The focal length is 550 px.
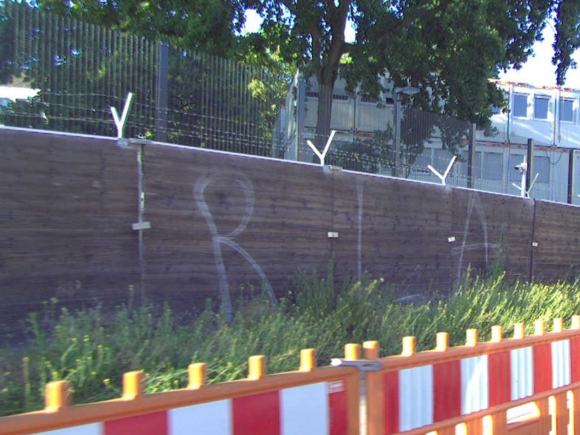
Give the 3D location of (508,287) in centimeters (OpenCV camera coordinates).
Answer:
(341, 104, 818)

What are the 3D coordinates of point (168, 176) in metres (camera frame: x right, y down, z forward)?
(-1.27, -0.40, 6.05)

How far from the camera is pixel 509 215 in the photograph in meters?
9.55

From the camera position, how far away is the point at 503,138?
24530 mm

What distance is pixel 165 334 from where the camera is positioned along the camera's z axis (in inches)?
229

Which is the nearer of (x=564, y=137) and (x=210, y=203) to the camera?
(x=210, y=203)

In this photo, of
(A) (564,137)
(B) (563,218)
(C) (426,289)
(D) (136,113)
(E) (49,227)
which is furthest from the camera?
(A) (564,137)

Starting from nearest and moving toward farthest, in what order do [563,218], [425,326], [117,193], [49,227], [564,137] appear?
[49,227]
[117,193]
[425,326]
[563,218]
[564,137]

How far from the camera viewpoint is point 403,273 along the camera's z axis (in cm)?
800

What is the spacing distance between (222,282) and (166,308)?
2.24ft

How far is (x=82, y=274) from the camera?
555cm

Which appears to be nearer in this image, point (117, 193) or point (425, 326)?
point (117, 193)

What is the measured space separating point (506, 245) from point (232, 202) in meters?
5.48

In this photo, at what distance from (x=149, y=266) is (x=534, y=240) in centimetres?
729

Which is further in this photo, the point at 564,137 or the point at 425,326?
the point at 564,137

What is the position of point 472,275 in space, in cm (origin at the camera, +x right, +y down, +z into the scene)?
(309, 94, 893)

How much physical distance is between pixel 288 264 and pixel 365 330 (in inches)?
52.0

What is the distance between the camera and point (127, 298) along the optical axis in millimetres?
5776

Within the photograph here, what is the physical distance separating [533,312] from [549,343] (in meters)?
0.59

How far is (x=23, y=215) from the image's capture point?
5316mm

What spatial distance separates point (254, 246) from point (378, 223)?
6.83 ft

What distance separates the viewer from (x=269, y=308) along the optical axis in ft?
20.7

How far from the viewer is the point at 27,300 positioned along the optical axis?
209 inches
